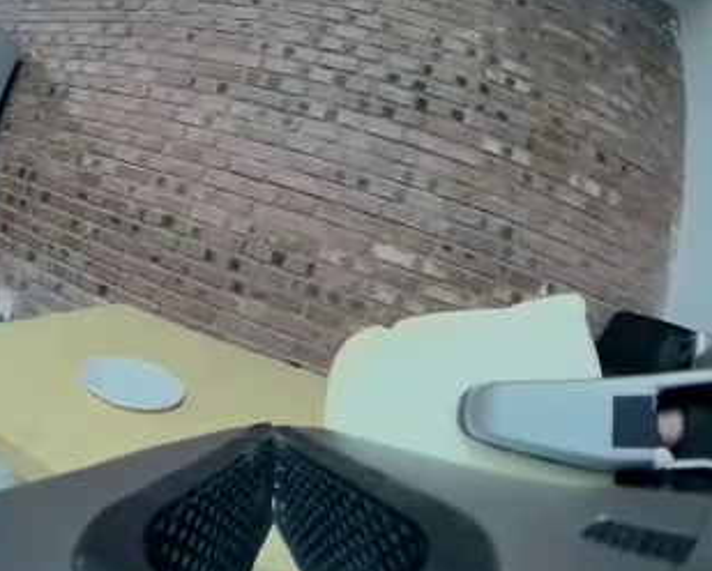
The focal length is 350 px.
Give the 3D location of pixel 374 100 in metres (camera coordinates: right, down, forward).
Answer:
(0.075, -0.571, 1.004)

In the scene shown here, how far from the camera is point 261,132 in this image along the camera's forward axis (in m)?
0.99

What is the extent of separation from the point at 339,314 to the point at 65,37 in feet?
5.21

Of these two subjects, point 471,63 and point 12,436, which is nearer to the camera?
point 12,436

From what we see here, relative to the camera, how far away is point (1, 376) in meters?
0.30

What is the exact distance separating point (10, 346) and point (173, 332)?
0.41m

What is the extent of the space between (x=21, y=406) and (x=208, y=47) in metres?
1.19

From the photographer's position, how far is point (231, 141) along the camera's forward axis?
982 mm

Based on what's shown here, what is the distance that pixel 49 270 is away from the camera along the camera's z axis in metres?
0.97

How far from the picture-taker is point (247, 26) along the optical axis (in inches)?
37.70

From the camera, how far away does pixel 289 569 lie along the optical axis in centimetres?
28.1

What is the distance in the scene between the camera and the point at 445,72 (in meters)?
1.01

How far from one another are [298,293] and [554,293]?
803mm

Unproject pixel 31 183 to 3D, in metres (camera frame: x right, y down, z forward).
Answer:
(-1.243, -0.383, 0.938)

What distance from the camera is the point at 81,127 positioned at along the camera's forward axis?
94.0 cm

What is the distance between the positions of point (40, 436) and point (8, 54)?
1620mm

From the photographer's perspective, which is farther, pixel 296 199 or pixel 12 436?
pixel 296 199

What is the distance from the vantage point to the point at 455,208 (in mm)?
1043

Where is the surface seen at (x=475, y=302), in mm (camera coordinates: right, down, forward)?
(362, 54, 1068)

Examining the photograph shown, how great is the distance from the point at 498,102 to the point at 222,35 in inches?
37.66
